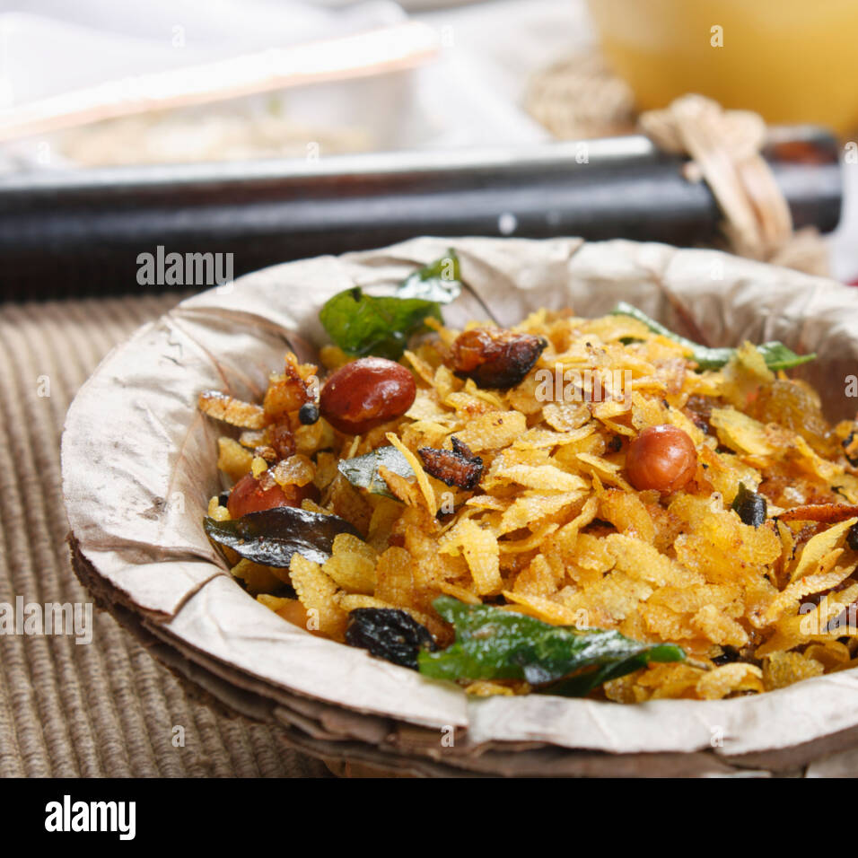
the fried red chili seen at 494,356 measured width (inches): 0.4
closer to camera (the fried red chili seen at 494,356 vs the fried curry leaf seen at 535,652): fried curry leaf
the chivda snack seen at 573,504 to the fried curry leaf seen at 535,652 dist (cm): 3.1
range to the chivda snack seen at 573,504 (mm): 253
